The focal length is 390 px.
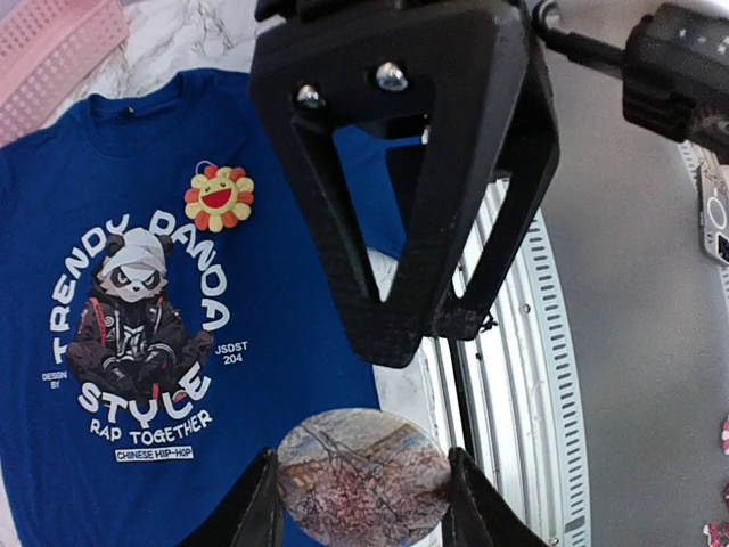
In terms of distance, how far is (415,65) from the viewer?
0.068 metres

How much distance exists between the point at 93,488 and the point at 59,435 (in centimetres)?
6.6

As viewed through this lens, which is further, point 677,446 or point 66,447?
point 677,446

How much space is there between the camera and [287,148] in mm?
90

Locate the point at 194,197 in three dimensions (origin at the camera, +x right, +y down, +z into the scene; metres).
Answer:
(-0.163, -0.068, 0.351)

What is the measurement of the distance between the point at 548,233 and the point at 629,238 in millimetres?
132

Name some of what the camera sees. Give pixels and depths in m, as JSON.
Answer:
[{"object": "royal blue panda T-shirt", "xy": [285, 376], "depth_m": 0.334}, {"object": "flower-shaped brooch", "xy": [219, 196], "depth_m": 0.353}, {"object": "pink basket", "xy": [57, 46], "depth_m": 0.323}, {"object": "round badge", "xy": [360, 473], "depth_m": 0.079}]

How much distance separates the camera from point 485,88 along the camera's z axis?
63mm

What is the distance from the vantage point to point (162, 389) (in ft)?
1.063

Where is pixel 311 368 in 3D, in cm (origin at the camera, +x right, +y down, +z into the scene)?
(-4.4, 9.0, 33.8)

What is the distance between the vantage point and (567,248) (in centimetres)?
40.6

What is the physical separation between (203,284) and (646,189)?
57.4 centimetres

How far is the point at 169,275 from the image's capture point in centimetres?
34.8

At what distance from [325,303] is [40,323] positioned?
1.059 ft

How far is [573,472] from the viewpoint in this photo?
34.7 cm

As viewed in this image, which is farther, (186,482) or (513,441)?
(513,441)

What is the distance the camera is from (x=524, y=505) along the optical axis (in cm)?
33.6

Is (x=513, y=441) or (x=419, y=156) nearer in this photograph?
(x=419, y=156)
